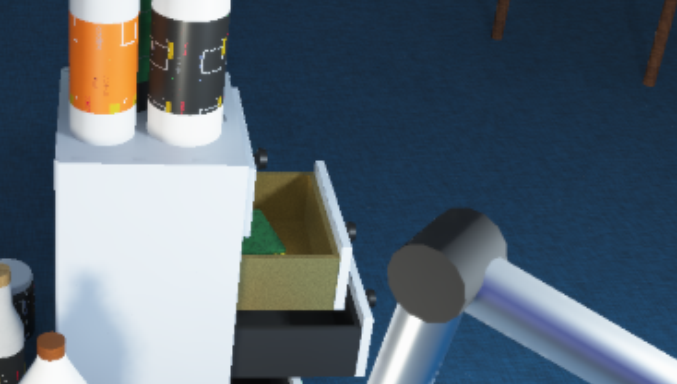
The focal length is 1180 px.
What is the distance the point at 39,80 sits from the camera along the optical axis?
2.439 metres

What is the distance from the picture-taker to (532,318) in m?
0.816

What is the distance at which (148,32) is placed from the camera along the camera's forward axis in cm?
136.6

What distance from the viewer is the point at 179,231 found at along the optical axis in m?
1.358

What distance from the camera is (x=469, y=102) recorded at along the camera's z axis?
2.579m

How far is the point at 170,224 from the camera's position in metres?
1.351

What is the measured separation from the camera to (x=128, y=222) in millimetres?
1340

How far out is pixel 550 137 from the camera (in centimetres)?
247.6
